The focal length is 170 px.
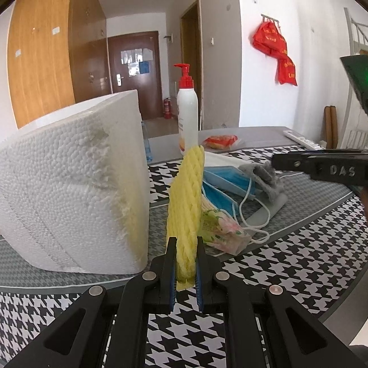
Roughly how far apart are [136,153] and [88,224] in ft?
0.30

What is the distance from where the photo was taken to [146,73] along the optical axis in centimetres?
301.3

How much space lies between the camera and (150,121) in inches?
136.19

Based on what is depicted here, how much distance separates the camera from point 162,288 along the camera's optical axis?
0.07m

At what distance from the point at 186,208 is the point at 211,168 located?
15.6cm

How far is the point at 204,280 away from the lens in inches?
2.87

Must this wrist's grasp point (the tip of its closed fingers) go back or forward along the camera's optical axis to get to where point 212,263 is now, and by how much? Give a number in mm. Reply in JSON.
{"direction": "back", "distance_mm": 42}

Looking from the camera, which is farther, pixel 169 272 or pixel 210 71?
pixel 210 71

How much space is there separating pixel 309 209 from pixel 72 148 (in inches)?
12.25

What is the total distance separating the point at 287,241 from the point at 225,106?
155.6 cm

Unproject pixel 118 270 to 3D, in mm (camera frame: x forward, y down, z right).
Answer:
(156, 90, -69)

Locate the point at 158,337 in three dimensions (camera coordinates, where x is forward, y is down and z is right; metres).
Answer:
(0.110, 0.137, -0.023)

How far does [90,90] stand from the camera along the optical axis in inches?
103.66

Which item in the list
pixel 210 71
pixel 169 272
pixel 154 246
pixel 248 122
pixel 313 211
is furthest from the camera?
pixel 210 71

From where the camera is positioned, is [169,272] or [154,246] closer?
[169,272]

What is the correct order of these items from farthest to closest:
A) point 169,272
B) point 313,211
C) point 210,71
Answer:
point 210,71
point 313,211
point 169,272

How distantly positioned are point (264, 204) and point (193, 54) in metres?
2.73

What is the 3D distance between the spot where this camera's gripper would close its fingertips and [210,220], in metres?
0.06

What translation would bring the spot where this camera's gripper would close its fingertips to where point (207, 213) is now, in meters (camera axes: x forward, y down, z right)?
(0.060, -0.012, 0.026)

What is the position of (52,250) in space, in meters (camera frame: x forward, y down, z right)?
(0.126, 0.062, -0.131)

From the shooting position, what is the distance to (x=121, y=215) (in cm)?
11.6

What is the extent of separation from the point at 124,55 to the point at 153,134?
191.6cm

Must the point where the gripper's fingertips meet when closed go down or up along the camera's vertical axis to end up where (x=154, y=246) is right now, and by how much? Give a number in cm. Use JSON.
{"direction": "down", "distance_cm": 3.0}

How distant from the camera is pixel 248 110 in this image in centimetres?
131.0

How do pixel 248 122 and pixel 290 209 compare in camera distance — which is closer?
pixel 290 209

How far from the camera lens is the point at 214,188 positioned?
0.23 meters

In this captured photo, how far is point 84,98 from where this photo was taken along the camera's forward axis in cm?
268.4
